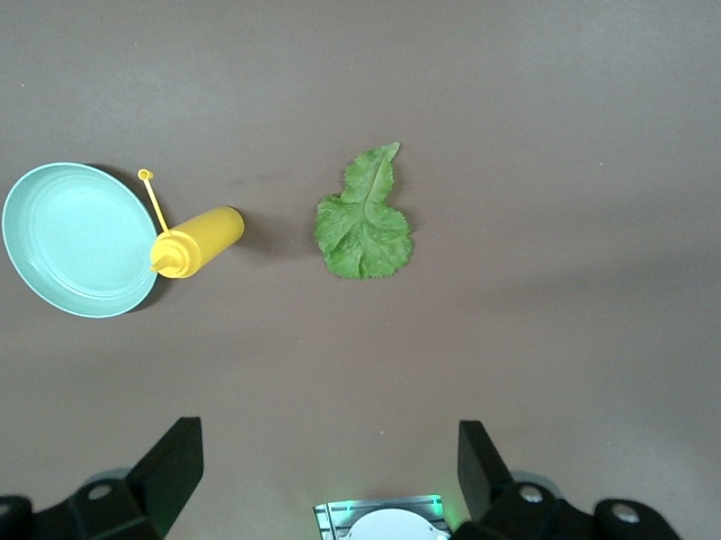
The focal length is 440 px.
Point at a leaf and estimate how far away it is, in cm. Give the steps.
Position in the image: (362, 233)
Opposite edges: (353, 162), (368, 277)
Span in the image = √((368 − 353)² + (277 − 162)²) = 116 px
Real span ≈ 14.1 cm
Distance = focal length × real span ÷ span in the image = 440 × 14.1 ÷ 116 = 53.5 cm
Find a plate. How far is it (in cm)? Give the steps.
Position in the image: (79, 233)
Opposite edges: (79, 164), (79, 315)
Span in the image = 315 − 164 = 151 px
Real span ≈ 19.6 cm
Distance = focal length × real span ÷ span in the image = 440 × 19.6 ÷ 151 = 57.1 cm
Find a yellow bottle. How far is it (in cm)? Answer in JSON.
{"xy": [184, 248], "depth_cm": 40.0}
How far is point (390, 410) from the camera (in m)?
0.612
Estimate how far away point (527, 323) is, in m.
0.559
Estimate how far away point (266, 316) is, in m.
0.580
